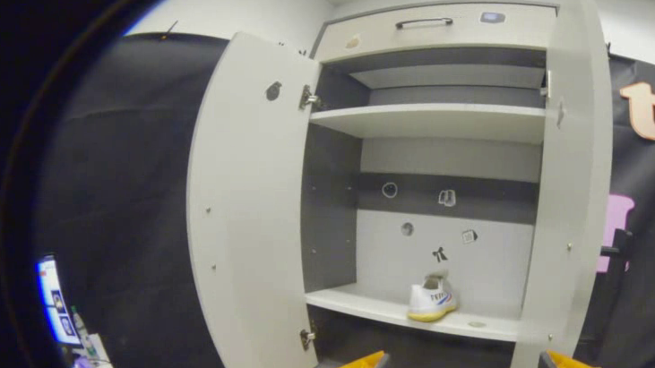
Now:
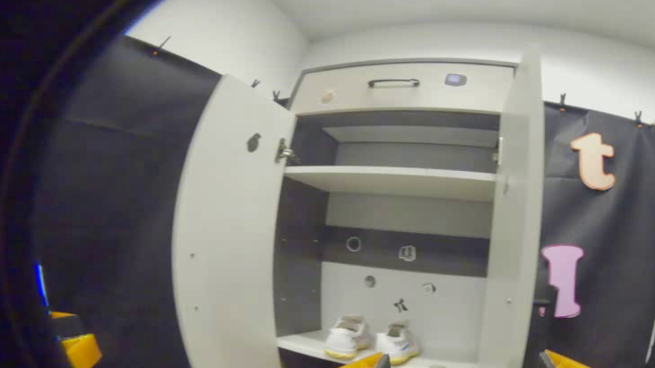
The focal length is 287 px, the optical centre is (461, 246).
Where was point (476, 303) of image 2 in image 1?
[522, 251]
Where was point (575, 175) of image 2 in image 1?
[626, 123]
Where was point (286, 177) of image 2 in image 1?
[312, 124]
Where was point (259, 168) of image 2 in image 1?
[281, 116]
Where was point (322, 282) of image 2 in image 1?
[356, 231]
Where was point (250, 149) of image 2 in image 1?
[270, 97]
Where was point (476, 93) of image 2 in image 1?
[516, 29]
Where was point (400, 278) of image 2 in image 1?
[439, 224]
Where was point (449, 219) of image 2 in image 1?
[493, 163]
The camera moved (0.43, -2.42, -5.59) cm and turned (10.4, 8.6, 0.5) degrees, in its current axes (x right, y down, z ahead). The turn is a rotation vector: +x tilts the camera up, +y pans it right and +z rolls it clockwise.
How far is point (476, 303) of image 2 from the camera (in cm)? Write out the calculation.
Same point in image 1: (522, 251)
Lens distortion: too large to triangulate
Estimated depth: about 80.4 cm
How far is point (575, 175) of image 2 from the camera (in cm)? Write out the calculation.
Same point in image 1: (626, 123)
Lens distortion: too large to triangulate
Estimated depth: about 107.5 cm
